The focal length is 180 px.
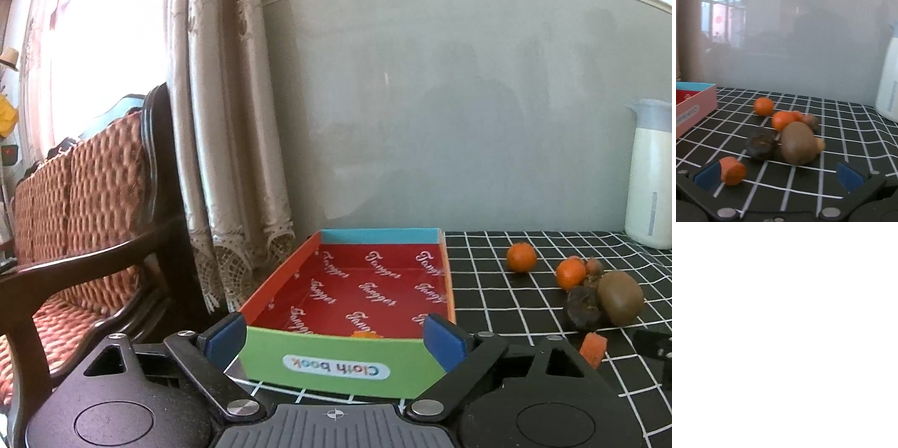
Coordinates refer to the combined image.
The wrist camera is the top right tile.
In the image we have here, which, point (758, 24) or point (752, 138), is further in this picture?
point (758, 24)

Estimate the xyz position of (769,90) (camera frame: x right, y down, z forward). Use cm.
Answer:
(-5.5, -6.5, 55.3)

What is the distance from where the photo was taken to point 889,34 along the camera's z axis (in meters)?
0.417

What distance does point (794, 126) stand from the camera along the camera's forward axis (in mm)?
236

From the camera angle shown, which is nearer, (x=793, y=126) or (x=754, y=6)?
(x=793, y=126)

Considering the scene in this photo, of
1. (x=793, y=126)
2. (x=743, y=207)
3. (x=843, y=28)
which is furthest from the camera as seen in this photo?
(x=843, y=28)

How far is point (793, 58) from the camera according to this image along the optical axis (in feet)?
1.657

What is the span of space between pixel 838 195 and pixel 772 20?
0.480 m

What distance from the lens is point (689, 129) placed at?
28.9cm

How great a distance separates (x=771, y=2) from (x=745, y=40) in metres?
0.144

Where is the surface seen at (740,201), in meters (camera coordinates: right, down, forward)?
(-0.050, 0.096, 0.168)

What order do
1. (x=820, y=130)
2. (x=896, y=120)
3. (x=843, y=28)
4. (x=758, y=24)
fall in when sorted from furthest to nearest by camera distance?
(x=758, y=24) > (x=843, y=28) > (x=896, y=120) > (x=820, y=130)

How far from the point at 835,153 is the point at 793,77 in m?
0.314

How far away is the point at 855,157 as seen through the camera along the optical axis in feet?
0.834

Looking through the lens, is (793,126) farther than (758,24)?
No

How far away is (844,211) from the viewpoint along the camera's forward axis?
2.15 inches

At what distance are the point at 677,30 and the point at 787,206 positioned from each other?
662 millimetres

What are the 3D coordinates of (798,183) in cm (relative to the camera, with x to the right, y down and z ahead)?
(1.4, 8.8, 20.1)

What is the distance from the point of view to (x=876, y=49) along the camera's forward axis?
44.3cm

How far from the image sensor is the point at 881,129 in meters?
0.342

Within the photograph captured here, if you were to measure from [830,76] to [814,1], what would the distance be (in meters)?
0.229

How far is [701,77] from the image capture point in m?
0.588

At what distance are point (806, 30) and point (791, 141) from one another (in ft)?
1.211
